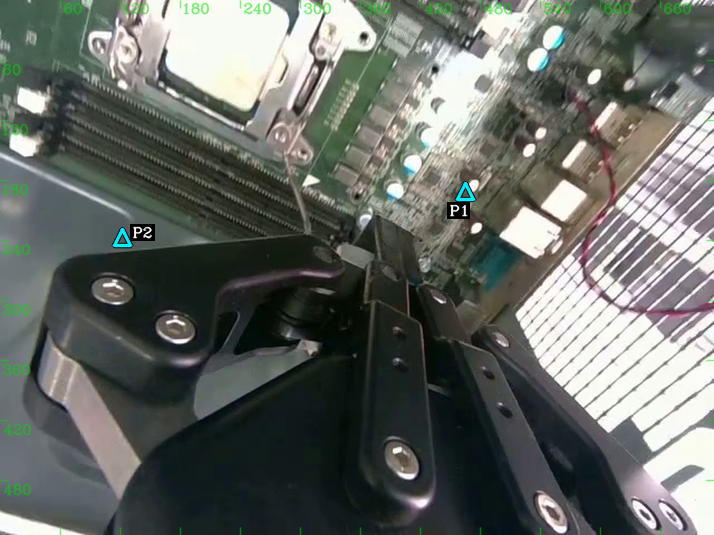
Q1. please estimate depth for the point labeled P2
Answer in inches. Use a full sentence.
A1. The camera depth at the point labeled P2 is 8.5 in.

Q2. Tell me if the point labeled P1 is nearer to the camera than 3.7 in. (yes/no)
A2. No.

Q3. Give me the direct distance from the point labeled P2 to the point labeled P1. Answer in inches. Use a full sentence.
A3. From the point labeled P2 to the point labeled P1 it is 6.7 in.

